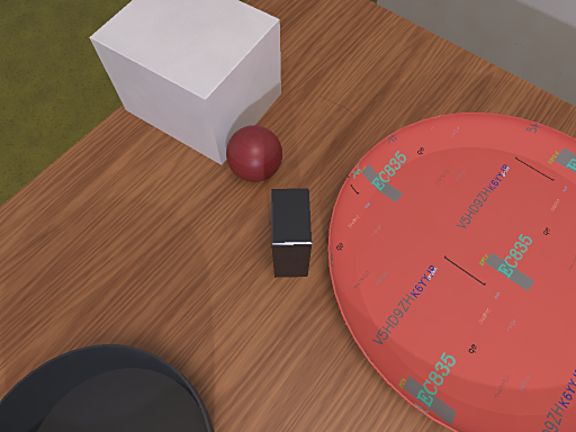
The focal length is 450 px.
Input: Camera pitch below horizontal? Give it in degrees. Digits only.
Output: 64
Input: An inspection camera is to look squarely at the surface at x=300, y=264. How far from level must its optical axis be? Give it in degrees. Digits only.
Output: 0
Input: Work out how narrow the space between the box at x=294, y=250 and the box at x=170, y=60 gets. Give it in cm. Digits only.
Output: 6.6
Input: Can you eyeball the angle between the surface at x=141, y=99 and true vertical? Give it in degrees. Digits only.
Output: 0
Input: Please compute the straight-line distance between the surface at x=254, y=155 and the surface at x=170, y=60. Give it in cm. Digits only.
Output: 7.9
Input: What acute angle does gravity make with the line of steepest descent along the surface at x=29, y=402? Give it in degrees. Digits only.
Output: 8
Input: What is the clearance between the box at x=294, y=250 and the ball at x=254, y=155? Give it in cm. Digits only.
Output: 3.2
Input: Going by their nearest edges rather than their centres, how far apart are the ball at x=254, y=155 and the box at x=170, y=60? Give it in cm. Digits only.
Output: 0.3
